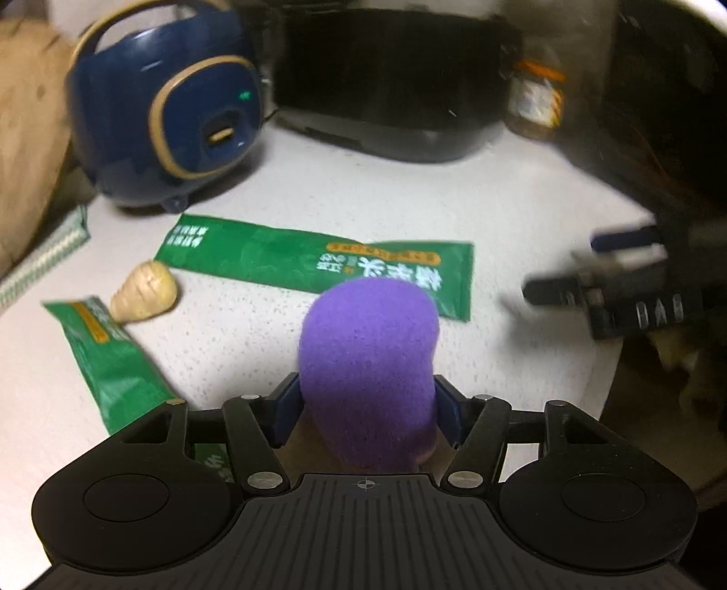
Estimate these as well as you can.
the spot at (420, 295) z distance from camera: 18 cm
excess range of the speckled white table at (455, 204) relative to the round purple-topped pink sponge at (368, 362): 15 cm
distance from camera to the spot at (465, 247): 22 cm
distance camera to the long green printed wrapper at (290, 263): 22 cm
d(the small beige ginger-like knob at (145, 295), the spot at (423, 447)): 19 cm
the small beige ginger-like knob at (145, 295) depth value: 19 cm
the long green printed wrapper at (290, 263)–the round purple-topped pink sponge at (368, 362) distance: 10 cm
